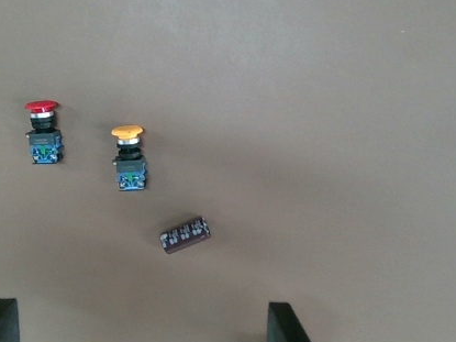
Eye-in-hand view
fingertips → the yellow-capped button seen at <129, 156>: 38.0 centimeters
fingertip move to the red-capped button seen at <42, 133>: left by 15.4 centimeters; up by 4.7 centimeters; forward by 38.3 centimeters
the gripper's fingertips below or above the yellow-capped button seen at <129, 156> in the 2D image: below
